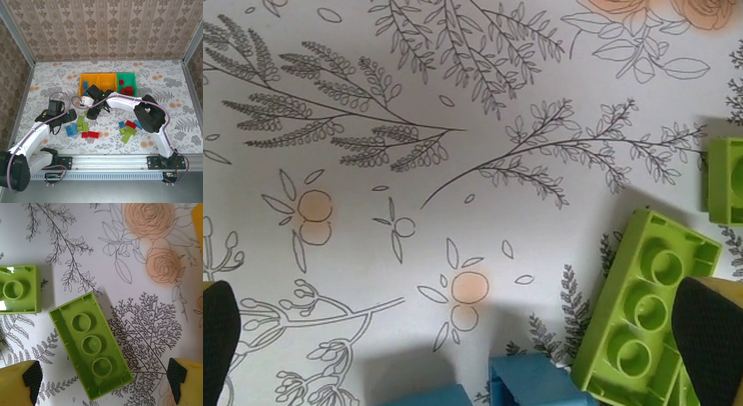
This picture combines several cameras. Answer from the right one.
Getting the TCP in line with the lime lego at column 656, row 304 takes 7.1 cm right and 4.9 cm down.
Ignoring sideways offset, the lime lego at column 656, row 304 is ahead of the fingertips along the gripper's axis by 4.5 cm.
